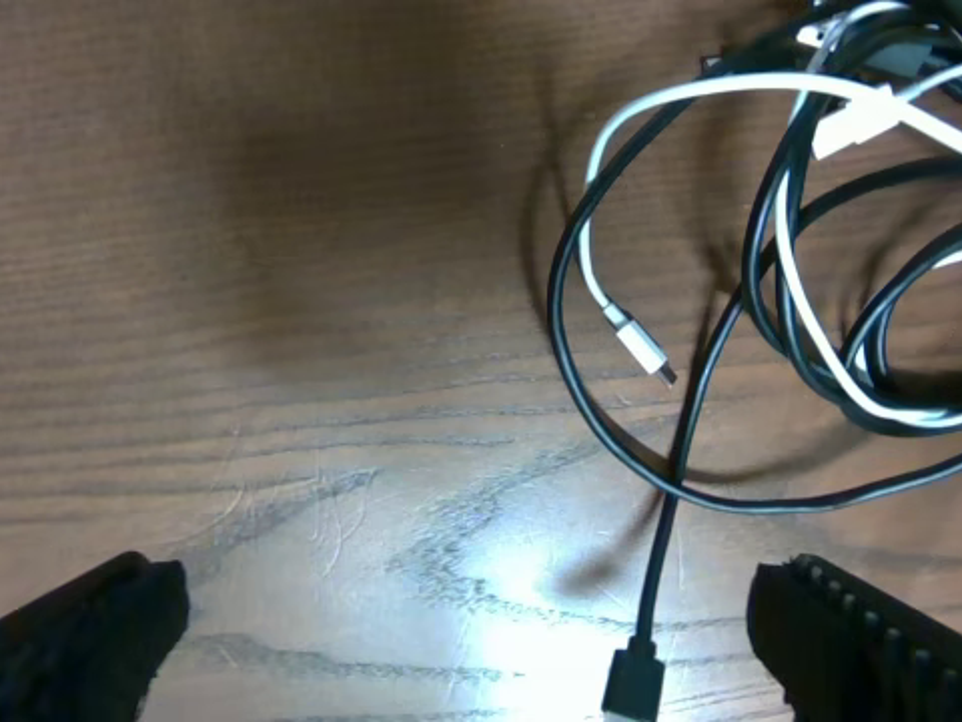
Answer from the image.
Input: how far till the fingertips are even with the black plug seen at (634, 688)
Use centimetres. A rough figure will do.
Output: 7 centimetres or so.
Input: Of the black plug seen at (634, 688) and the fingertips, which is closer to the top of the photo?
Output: The fingertips are closer to the top edge than the black plug seen at (634, 688).
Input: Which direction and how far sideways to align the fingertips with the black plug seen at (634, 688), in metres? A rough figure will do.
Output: It comes to 0.05 metres to the right.
